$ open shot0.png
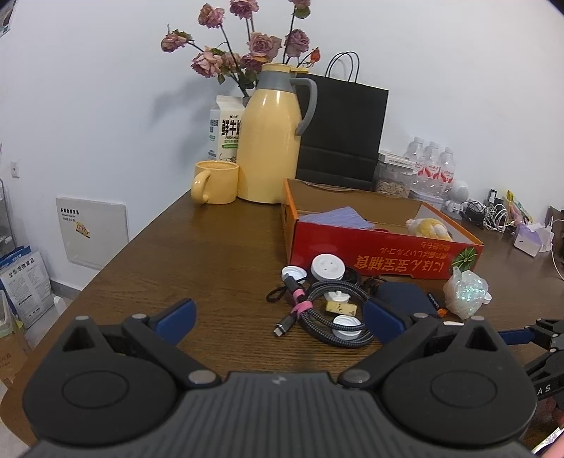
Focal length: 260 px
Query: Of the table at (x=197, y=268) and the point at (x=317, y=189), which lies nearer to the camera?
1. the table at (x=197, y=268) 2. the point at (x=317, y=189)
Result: 1
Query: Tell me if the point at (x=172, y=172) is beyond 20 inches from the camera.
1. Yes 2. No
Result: 1
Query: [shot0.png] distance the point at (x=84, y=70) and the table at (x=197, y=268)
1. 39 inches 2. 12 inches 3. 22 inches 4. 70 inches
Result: 1
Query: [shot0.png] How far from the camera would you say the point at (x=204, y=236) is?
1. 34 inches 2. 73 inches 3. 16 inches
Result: 3
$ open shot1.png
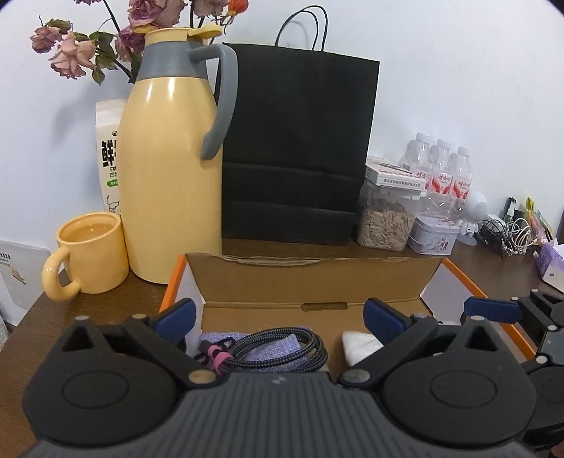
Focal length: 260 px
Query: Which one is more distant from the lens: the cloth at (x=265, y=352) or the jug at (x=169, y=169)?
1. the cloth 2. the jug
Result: 2
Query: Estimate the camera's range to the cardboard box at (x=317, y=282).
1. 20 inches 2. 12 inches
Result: 2
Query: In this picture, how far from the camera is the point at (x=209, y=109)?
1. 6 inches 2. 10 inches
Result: 2
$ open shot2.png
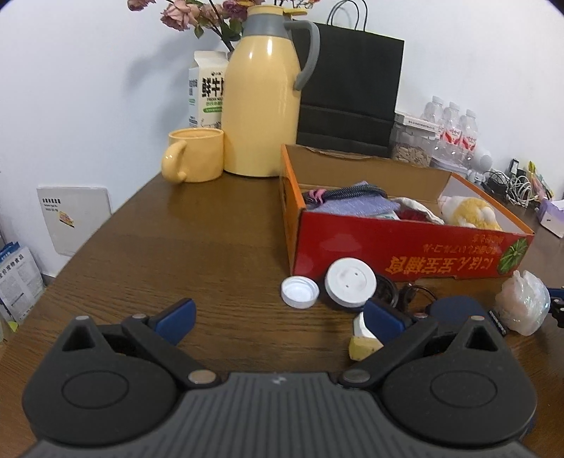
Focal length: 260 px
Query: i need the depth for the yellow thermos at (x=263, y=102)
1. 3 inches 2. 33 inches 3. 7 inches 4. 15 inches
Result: 4
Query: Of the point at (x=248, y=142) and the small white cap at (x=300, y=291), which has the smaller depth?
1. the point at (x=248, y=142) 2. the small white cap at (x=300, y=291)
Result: 2
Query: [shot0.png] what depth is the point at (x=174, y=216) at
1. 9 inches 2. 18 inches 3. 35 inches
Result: 2
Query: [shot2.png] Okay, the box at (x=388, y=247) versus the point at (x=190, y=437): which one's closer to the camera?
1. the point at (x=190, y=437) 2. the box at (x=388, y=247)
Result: 1
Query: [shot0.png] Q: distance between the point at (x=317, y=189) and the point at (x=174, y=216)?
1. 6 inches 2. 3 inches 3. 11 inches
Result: 3
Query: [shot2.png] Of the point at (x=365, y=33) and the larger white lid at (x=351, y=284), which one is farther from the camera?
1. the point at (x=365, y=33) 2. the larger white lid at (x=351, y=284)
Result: 1
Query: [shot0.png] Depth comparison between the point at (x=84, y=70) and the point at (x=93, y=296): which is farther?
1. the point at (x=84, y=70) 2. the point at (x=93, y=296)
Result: 1
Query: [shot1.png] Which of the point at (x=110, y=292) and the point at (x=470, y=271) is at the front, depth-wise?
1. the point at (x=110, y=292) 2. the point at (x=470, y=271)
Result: 1
